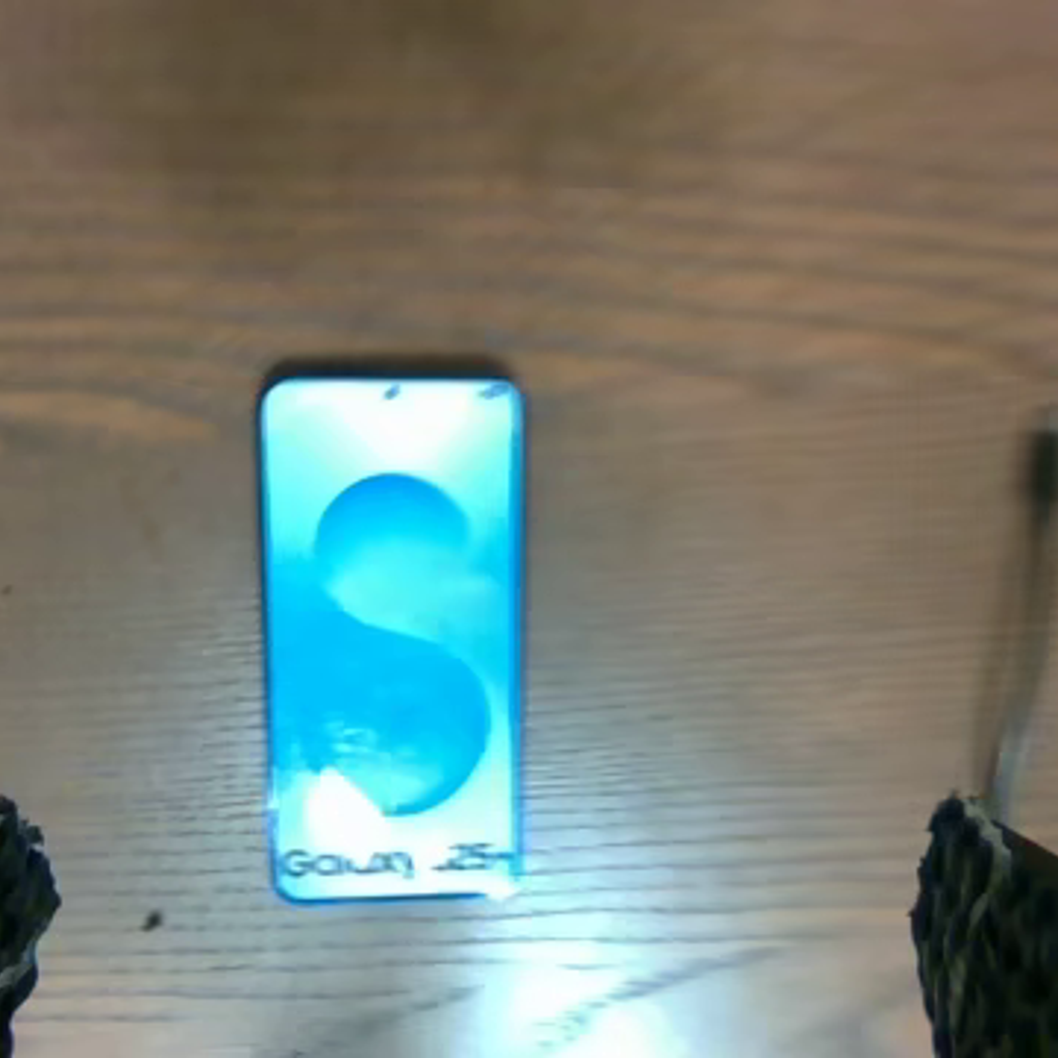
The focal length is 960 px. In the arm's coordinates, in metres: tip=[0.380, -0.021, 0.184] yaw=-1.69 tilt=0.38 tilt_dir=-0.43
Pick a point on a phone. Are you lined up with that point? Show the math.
Phone: at (389, 445)
Going straight down, the gripper lands at: (409, 589)
Error right in the image ≈ -0.006 m
Error up in the image ≈ 0.041 m
Image right, in the arm's axes = (cos(yaw), sin(yaw)) = (cos(-1.69), sin(-1.69)) = (-0.119, -0.993)
Image up, in the arm's axes = (-sin(yaw), cos(yaw)) = (0.993, -0.119)
Move = error right * image right + error up * image up = -0.006 * (-0.119, -0.993) + 0.041 * (0.993, -0.119) = (0.041, 0.001) m
Target = tip + move = (0.380, -0.021) + (0.041, 0.001) = (0.421, -0.020) m
Distance to move = sqrt(0.041^2 + 0.001^2) = 0.041 m
Lined up (within 0.02 m)? 0.041 >= 0.02, so no
